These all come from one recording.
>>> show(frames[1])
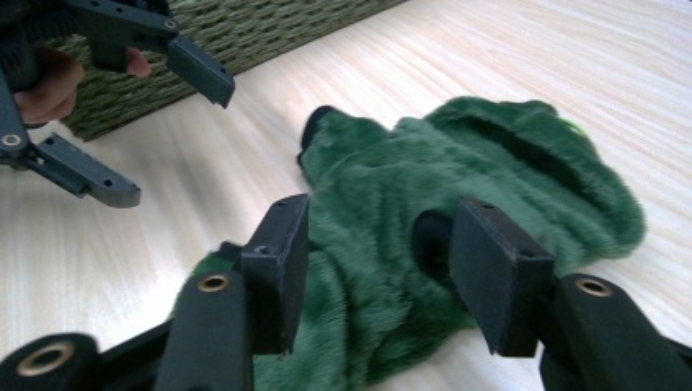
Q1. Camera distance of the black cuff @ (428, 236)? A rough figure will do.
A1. 14 cm.

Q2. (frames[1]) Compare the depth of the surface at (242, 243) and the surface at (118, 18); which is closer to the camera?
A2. The surface at (118, 18).

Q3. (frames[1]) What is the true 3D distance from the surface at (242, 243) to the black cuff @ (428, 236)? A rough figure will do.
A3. 13 cm.

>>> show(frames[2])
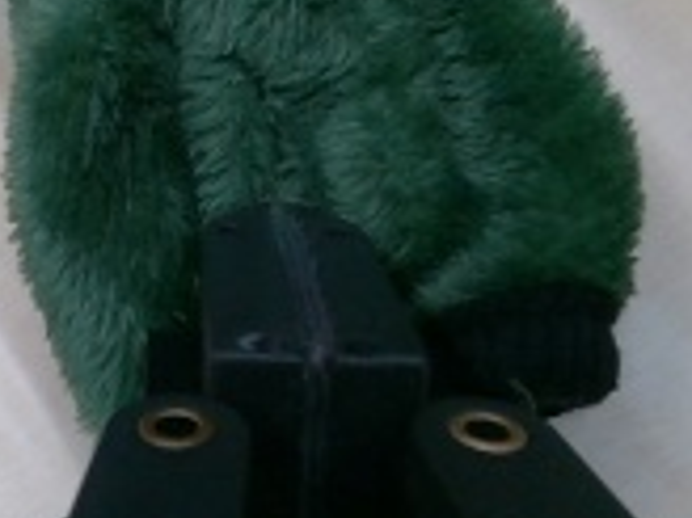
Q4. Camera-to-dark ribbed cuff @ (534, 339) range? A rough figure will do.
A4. 9 cm.

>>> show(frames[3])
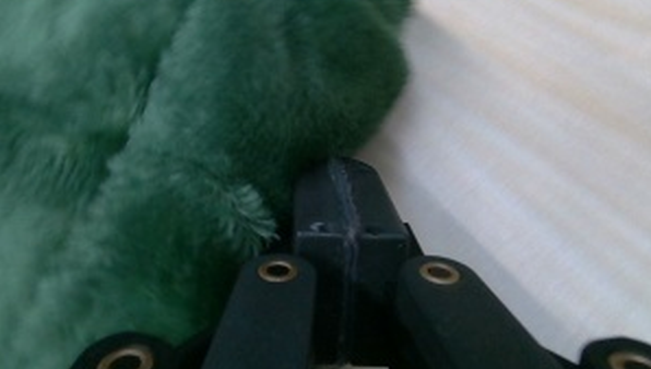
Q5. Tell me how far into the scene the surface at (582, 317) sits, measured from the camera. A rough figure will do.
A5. 12 cm.

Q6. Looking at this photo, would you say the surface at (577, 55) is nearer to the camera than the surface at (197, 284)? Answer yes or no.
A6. No.

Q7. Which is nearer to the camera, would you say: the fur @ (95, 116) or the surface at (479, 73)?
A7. The fur @ (95, 116).

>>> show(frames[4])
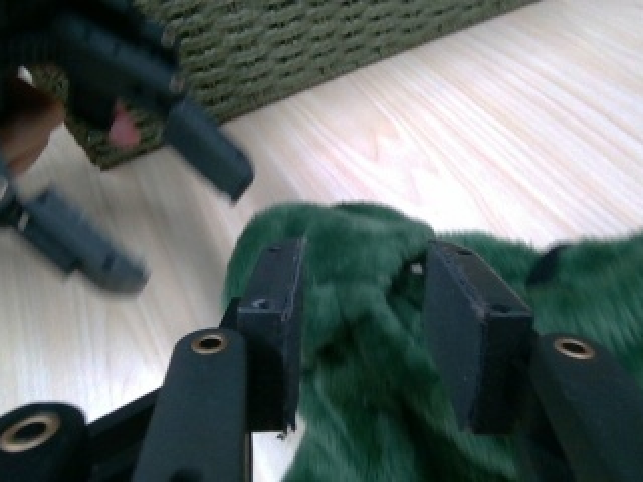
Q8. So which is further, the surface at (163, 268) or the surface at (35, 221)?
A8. The surface at (163, 268).

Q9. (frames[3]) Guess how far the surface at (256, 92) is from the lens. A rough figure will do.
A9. 9 cm.

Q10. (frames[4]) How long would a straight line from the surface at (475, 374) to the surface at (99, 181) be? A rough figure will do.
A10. 27 cm.

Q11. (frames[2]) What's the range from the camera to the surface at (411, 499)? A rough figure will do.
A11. 7 cm.

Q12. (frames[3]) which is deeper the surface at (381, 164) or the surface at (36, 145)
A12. The surface at (381, 164).

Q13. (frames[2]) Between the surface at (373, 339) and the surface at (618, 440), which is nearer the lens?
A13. The surface at (373, 339).

